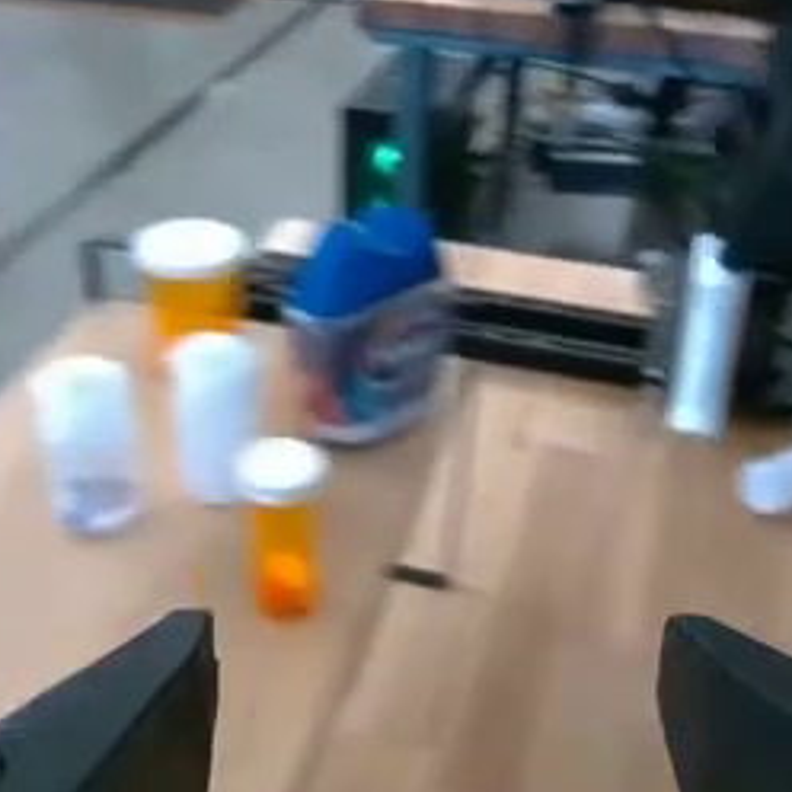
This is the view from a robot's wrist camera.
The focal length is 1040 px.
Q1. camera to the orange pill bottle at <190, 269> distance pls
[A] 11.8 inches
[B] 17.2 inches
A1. B

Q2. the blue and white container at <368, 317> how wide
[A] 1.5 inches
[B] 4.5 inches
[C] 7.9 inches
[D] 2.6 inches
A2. D

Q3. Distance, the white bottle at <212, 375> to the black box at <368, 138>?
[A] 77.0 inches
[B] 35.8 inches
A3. A

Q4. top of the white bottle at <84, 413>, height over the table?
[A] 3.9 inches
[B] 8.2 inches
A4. B

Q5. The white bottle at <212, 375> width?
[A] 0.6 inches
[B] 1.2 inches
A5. B

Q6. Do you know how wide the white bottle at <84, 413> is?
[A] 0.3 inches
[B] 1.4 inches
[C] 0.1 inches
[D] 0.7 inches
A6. B

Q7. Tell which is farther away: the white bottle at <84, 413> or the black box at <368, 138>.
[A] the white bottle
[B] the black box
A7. B

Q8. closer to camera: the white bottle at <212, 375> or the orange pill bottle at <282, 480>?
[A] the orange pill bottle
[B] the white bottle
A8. A

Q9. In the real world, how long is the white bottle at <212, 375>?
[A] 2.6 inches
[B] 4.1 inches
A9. A

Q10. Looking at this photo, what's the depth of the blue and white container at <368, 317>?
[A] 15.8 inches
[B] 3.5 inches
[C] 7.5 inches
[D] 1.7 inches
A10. A

